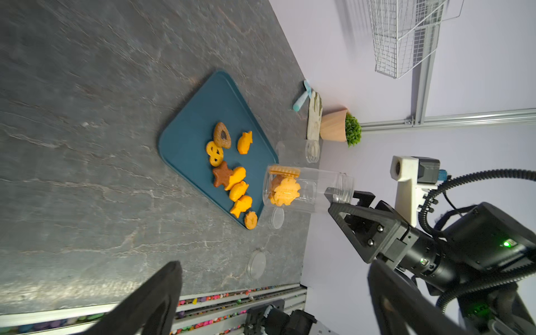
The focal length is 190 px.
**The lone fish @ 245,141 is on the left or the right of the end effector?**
Left

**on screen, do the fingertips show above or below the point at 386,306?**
Above

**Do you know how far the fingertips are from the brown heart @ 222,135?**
Approx. 31.8 cm

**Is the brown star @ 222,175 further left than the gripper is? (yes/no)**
Yes

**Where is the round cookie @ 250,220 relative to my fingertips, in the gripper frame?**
4.7 cm to the left; 23.0 cm down; 28.9 cm forward

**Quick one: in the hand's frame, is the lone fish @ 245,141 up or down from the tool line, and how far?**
6.1 cm down

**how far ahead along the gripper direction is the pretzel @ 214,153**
Approx. 27.7 cm

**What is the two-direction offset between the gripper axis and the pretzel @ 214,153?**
10.9 cm to the left; 6.0 cm down

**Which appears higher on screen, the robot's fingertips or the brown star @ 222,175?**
The brown star @ 222,175

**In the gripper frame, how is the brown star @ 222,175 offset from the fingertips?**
9.5 cm to the left; 9.9 cm down; 26.3 cm forward

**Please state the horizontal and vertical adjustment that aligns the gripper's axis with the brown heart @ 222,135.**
9.6 cm to the left; 3.3 cm down

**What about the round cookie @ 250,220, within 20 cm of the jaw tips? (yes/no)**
No

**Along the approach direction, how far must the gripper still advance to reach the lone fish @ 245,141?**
Approx. 34.3 cm

